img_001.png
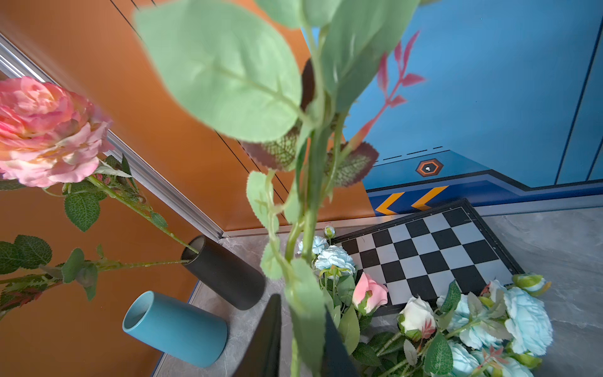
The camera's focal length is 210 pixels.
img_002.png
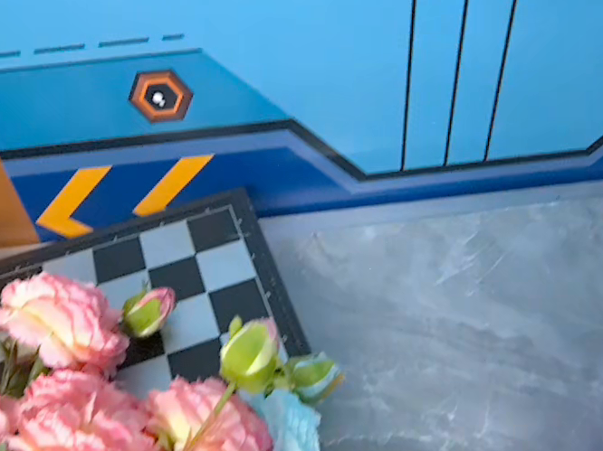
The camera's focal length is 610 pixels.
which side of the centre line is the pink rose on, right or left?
left
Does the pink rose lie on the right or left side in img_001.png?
left
